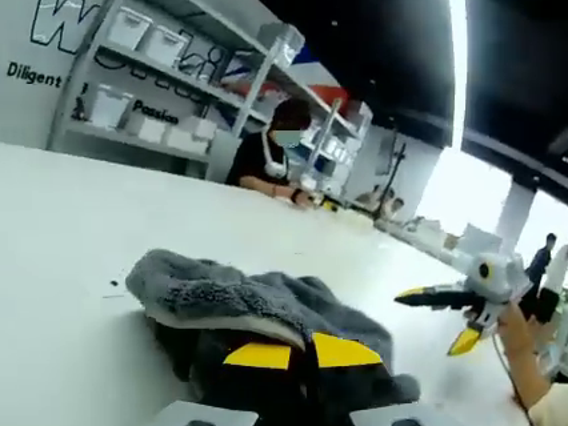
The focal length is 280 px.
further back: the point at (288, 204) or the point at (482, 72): The point at (482, 72)
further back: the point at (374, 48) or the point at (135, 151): The point at (374, 48)
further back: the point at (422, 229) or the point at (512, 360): The point at (422, 229)
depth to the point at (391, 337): 0.41 meters
